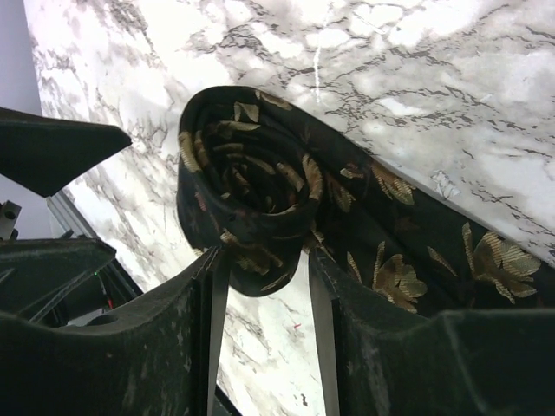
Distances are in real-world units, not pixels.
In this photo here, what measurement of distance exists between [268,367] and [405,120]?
209 mm

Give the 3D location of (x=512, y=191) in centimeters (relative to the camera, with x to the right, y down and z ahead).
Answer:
(8.3, -0.7, 12.0)

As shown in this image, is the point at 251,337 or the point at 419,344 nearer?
the point at 419,344

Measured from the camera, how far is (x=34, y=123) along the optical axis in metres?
0.18

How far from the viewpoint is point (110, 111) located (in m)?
0.35

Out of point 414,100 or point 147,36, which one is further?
point 147,36

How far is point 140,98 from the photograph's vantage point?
0.30m

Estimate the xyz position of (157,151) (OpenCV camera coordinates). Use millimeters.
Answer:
(-109, -52, 300)

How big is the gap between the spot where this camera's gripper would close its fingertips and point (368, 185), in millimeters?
55

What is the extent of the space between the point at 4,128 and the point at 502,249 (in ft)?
0.80

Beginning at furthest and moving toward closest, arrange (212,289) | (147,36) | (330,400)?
1. (147,36)
2. (212,289)
3. (330,400)

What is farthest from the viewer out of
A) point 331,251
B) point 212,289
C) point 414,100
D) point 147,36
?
point 147,36

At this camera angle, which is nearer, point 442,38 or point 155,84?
point 442,38

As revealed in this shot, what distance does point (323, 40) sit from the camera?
0.520ft

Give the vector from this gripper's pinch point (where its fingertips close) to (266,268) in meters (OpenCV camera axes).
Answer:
(0.000, 0.006, 0.002)

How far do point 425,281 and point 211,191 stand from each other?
0.10 meters

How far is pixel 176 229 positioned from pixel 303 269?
5.99 inches

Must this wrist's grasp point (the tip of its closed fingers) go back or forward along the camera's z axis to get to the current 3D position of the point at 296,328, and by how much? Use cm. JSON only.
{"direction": "forward", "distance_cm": 7.7}

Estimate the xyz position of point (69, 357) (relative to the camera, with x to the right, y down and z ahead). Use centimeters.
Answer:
(-2.7, 1.9, 4.3)

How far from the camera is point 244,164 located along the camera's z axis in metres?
0.18

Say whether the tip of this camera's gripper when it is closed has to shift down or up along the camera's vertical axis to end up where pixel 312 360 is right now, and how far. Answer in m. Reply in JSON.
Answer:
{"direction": "down", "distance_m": 0.079}

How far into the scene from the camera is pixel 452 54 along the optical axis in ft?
0.40

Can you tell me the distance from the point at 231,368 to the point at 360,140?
24.2 cm

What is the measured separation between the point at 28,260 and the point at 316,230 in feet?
0.41

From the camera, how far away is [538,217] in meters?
0.12

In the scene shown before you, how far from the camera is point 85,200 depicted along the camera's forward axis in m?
0.50

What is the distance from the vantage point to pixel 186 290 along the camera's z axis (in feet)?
0.30
